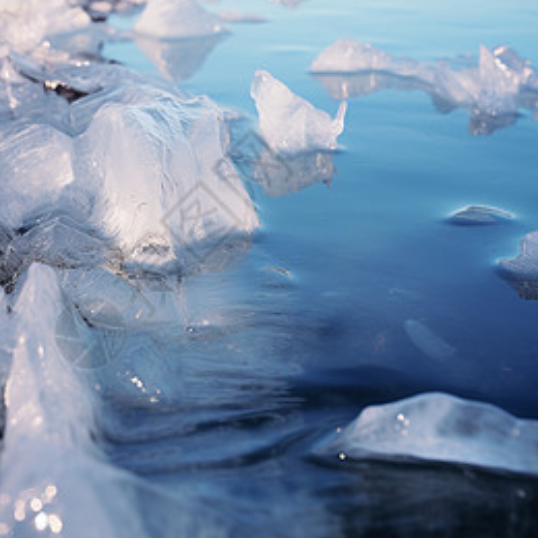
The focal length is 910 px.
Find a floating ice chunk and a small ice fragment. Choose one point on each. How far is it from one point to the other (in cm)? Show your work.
Floating ice chunk: at (439, 79), depth ≈ 140.5 cm
Small ice fragment: at (292, 118), depth ≈ 118.3 cm
Offset across the image ≈ 27.1 cm
Depth offset = 140.5 - 118.3 = 22.2 cm
Straight-line distance = sqrt(offset across the image^2 + depth offset^2) = sqrt(27.1^2 + 22.2^2) = 35.0 cm
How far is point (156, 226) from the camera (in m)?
0.957
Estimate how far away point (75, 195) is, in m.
1.036
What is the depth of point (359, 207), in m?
1.047
